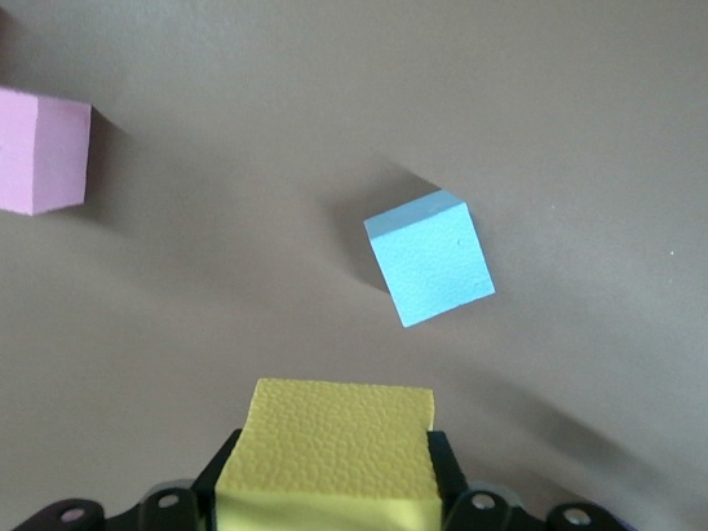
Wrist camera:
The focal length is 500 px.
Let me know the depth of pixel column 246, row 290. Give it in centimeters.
35.8 cm
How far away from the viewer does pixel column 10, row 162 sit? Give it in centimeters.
27.2 cm
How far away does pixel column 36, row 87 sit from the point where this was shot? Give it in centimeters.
31.8 cm
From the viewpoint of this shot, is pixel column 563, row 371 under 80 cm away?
yes
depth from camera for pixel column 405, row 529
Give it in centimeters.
11.7 cm
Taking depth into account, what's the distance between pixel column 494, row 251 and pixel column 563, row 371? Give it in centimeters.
11.7 cm
